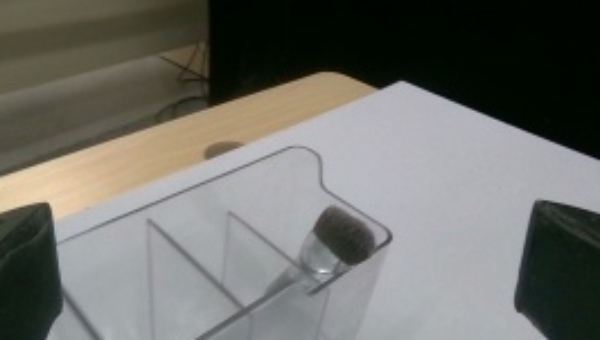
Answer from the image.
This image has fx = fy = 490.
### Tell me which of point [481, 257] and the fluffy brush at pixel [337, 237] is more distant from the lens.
I'd go with point [481, 257].

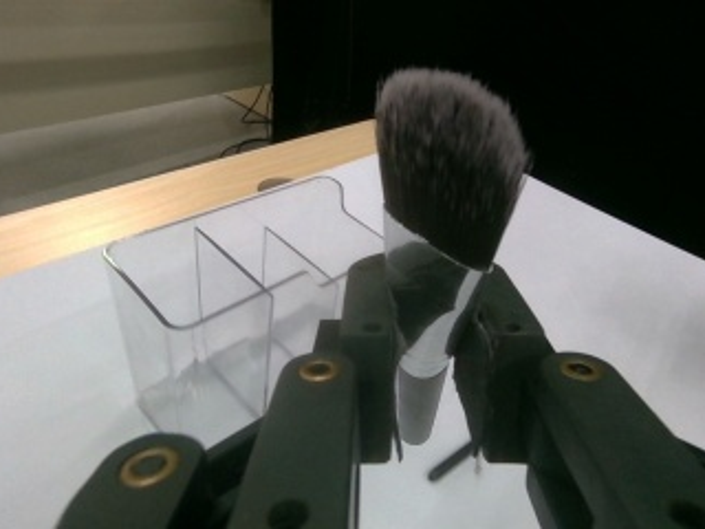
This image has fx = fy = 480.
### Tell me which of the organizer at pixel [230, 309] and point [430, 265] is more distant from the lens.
I'd go with the organizer at pixel [230, 309].

